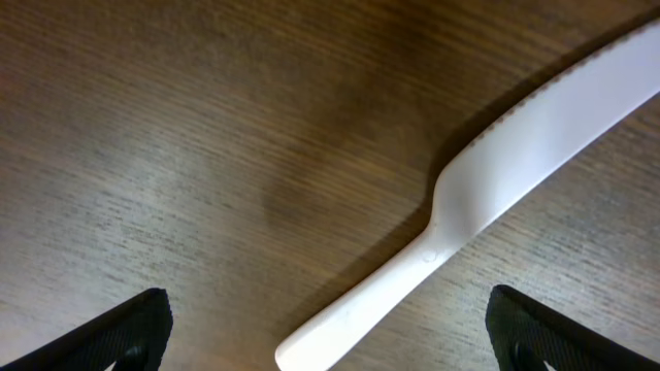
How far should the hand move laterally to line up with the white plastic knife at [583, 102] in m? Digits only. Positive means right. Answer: 0.064
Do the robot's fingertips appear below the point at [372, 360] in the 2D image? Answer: no
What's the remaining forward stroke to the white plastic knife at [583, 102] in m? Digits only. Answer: 0.013
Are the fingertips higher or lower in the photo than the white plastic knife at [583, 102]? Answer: lower
